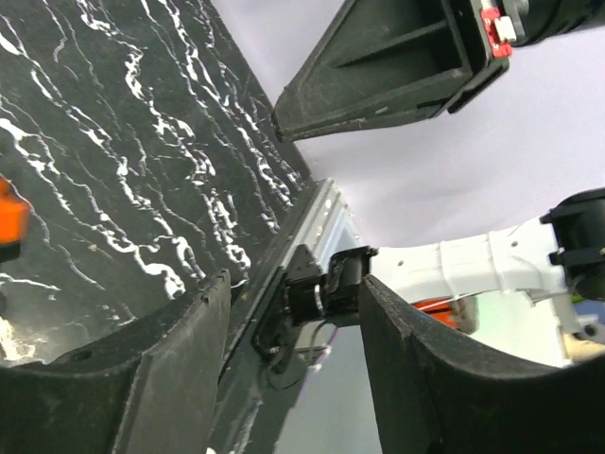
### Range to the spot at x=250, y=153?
Around 23.6 inches.

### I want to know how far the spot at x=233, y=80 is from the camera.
Around 24.0 inches.

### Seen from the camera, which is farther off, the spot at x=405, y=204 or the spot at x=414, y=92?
The spot at x=405, y=204.

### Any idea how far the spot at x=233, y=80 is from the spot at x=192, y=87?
Around 3.8 inches.

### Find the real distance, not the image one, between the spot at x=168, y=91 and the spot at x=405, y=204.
Around 18.4 inches.

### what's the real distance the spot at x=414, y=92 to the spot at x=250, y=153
Around 17.9 inches.

